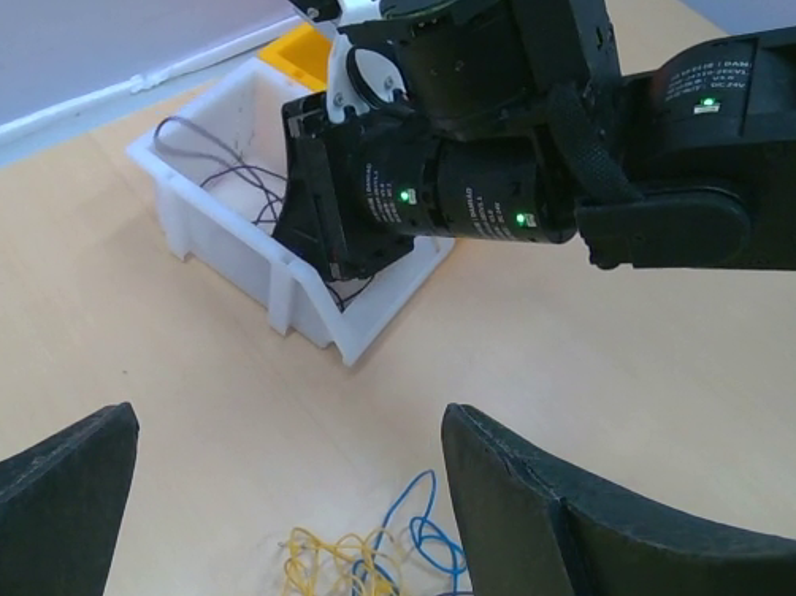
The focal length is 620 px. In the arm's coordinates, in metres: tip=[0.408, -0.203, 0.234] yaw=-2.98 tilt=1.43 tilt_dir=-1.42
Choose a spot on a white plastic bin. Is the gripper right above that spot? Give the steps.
White plastic bin: at (206, 221)
Where the gripper would land: (270, 585)
Offset right in the image ~ -0.045 m
Offset up in the image ~ 0.195 m
Image right, in the arm's axes = (cos(yaw), sin(yaw)) = (cos(-2.98), sin(-2.98)) = (-0.987, -0.161)
Image up, in the arm's axes = (-sin(yaw), cos(yaw)) = (0.161, -0.987)
Move = offset right * image right + offset up * image up = -0.045 * (-0.987, -0.161) + 0.195 * (0.161, -0.987) = (0.076, -0.185) m
Target = tip + move = (0.408, -0.203) + (0.076, -0.185) = (0.484, -0.388) m
Length of the move = sqrt(0.076**2 + (-0.185)**2) = 0.200 m
Lined up (within 0.02 m)? 0.200 >= 0.02, so no
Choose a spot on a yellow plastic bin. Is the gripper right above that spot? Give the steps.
Yellow plastic bin: at (298, 54)
Where the gripper would land: (270, 585)
Offset right in the image ~ 0.007 m
Offset up in the image ~ 0.342 m
Image right, in the arm's axes = (cos(yaw), sin(yaw)) = (cos(-2.98), sin(-2.98)) = (-0.987, -0.161)
Image up, in the arm's axes = (-sin(yaw), cos(yaw)) = (0.161, -0.987)
Move = offset right * image right + offset up * image up = 0.007 * (-0.987, -0.161) + 0.342 * (0.161, -0.987) = (0.048, -0.339) m
Target = tip + move = (0.408, -0.203) + (0.048, -0.339) = (0.456, -0.542) m
Length of the move = sqrt(0.048**2 + (-0.339)**2) = 0.342 m
Lined up (within 0.02 m)? 0.342 >= 0.02, so no
